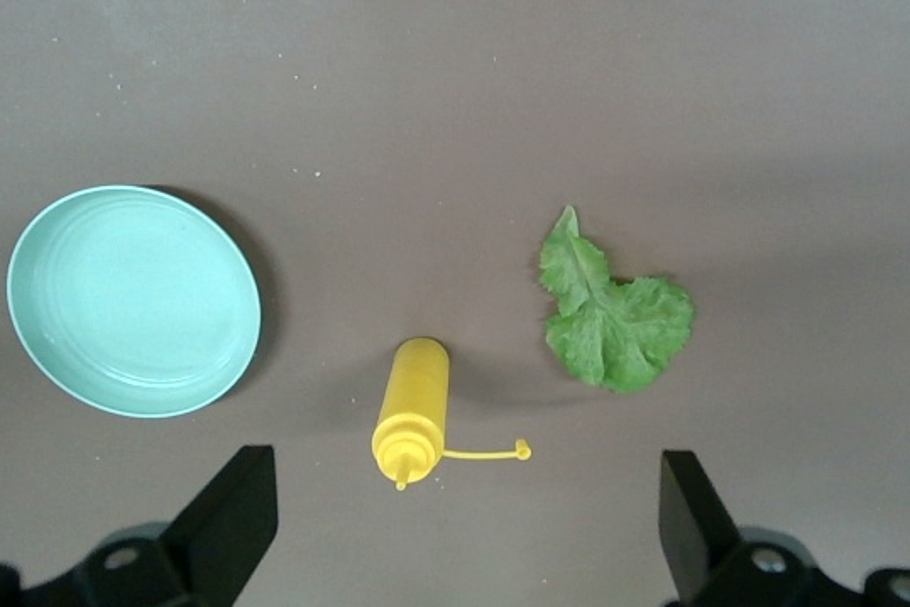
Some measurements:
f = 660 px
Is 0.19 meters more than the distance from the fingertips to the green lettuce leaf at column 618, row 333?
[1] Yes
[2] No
2

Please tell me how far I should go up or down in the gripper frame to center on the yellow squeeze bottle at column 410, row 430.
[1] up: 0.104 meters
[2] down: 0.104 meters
2

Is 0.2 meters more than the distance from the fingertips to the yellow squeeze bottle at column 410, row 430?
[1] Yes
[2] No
2

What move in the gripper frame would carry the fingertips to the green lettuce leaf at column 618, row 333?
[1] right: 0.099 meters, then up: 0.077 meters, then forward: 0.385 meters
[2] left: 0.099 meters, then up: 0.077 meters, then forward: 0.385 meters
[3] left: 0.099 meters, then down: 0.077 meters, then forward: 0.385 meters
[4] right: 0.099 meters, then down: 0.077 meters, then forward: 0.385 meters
4

